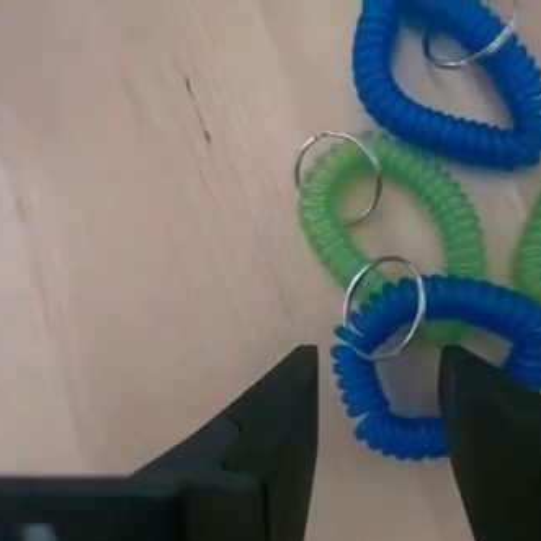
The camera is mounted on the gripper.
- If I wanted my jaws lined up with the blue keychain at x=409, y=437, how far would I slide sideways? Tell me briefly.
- Best guess: 0.9 cm right.
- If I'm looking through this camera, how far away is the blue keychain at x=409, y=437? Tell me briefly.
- Roughly 12.6 cm.
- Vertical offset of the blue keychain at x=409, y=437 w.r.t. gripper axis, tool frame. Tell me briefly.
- Just 2.1 cm down.
